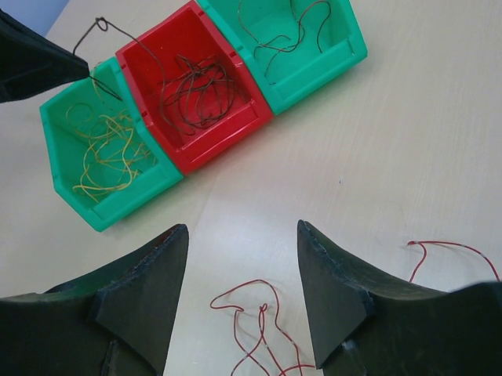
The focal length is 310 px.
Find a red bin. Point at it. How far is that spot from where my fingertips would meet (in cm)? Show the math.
Where the fingertips would meet: pixel (241, 230), depth ≈ 14.9 cm
Red bin: pixel (187, 37), depth ≈ 39.5 cm
Ahead = object depth − fingertip depth = 39.5 − 14.9 = 24.6 cm
Right of the fingertips ≈ -7.9 cm
Down from the fingertips ≈ -21.6 cm
Total distance = √(ahead² + right² + down²) = √(24.6² + (-7.9)² + (-21.6)²) = 33.7 cm
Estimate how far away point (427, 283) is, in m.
0.259
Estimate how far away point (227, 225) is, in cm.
33.7
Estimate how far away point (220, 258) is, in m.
0.325
